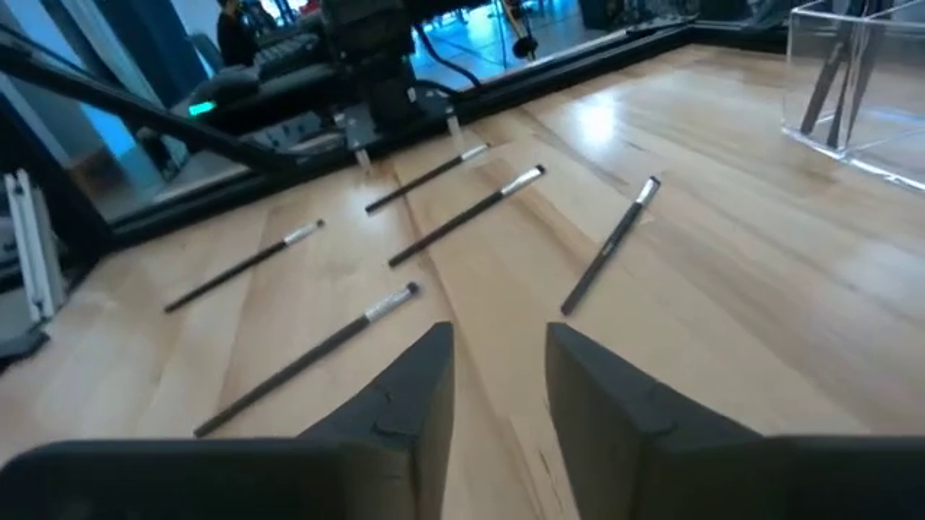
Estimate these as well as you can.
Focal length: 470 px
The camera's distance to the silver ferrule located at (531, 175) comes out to 37.4 cm.
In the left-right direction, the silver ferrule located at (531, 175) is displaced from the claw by 4.7 cm right.
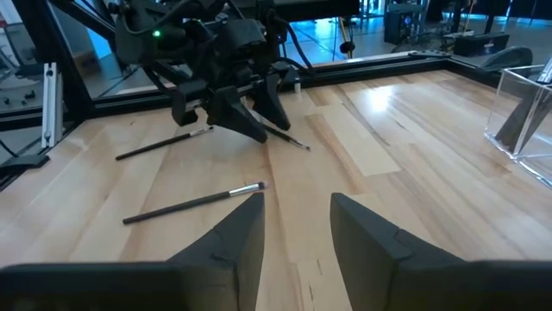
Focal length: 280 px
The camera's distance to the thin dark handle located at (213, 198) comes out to 28.4 cm.
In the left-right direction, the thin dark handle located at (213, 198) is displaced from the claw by 7.2 cm left.
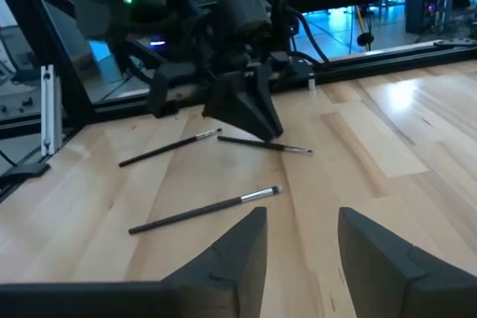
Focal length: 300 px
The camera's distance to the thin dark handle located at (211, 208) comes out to 28.3 cm.
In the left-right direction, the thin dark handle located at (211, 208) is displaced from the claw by 7.1 cm left.
